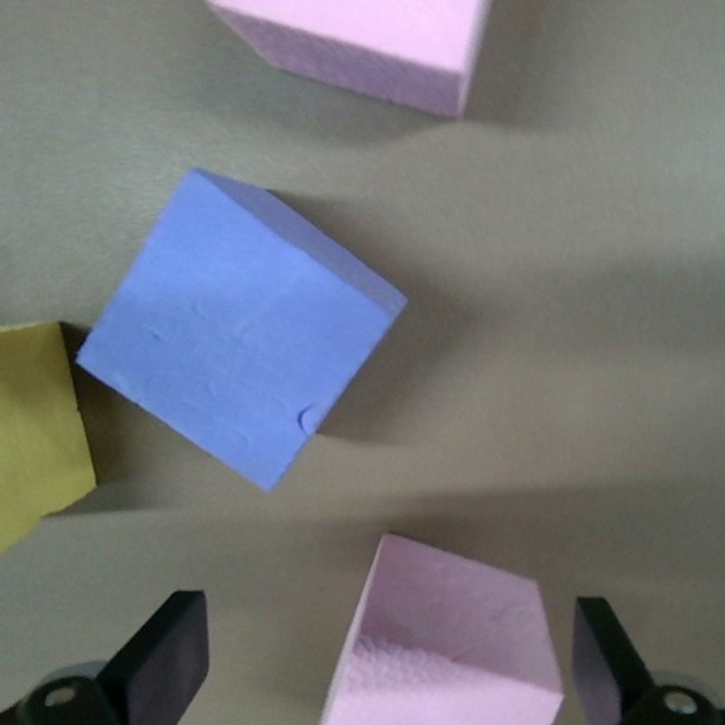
What lateral offset separates the small matte yellow foam cube at pixel [0, 459] from the gripper's fingertips?
A: 12 cm to the left
B: 12 cm to the right

A: 12 cm to the left

how far the pink cube at pixel [445, 683] from gripper fingers
Roughly is fine.

2 cm

How far away along the pointing direction is the small matte yellow foam cube at pixel [0, 459] from the gripper fingertips?
A: 2 cm
B: 5 cm

A: 2 cm

In the picture from the camera on the wrist, what's the up/down difference between the small matte yellow foam cube at pixel [0, 459] and the gripper's direction line?
A: 4 cm up
B: 4 cm down

A: 4 cm up

